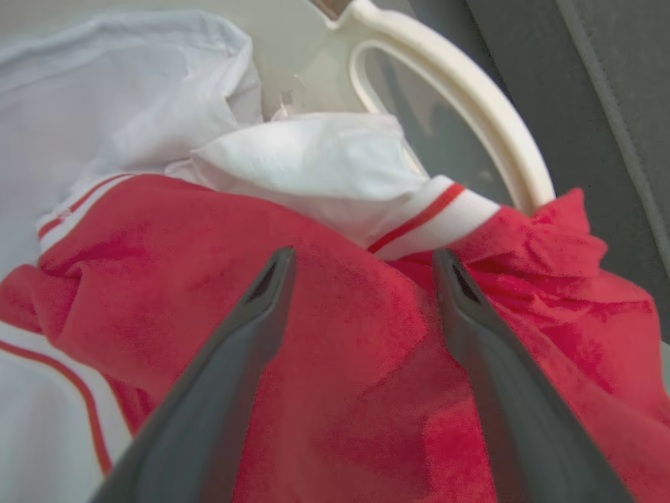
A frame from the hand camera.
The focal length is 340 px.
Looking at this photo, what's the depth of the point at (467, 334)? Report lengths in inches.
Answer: ~3.1 inches.
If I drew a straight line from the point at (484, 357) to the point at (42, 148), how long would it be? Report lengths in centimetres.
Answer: ~15.2 centimetres.
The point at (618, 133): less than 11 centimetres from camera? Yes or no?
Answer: No.
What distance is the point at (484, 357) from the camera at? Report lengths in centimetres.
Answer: ~7.2 centimetres.
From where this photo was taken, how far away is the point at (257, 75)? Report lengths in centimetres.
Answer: ~11.6 centimetres.
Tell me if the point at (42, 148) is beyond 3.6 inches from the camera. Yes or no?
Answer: Yes.
